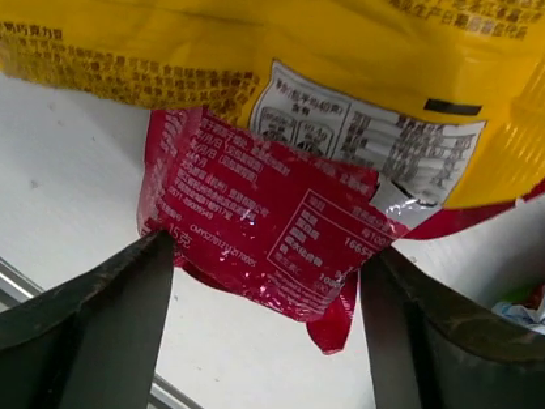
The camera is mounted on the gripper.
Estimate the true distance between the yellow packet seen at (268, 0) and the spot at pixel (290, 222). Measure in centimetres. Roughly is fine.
Going straight from the yellow packet seen at (268, 0) to the spot at pixel (290, 222) covers 5 cm.
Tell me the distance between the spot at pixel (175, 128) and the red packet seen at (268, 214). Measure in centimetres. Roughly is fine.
The direct distance between the spot at pixel (175, 128) and the red packet seen at (268, 214) works out to 3 cm.
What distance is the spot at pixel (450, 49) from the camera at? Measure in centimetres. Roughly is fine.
The spot at pixel (450, 49) has a depth from the camera of 8 cm.
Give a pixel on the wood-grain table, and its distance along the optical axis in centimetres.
No wood-grain table in view, so I can't say.
